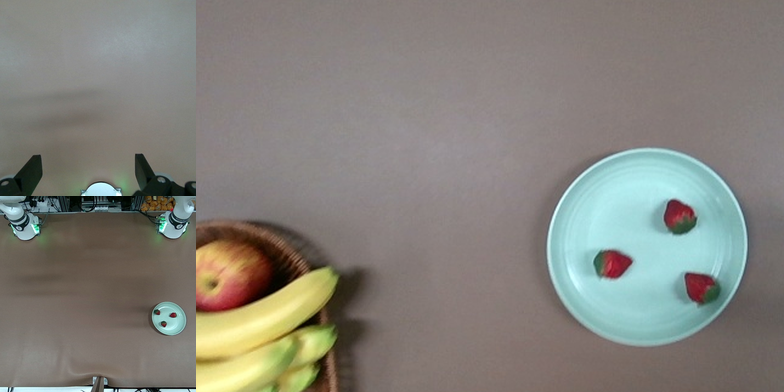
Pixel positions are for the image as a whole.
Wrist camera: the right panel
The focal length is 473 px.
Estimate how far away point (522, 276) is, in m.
0.510
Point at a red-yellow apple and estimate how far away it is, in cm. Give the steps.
Pixel: (221, 272)
Opposite edges: (216, 240), (232, 309)
Apparent size = sqrt((232 - 216)^2 + (309 - 240)^2) = 71 px
Actual size: about 6.9 cm
Depth = focal length * actual size / apparent size = 473 * 6.9 / 71 = 46.0 cm
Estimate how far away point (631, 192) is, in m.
0.480
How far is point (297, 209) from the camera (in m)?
0.510
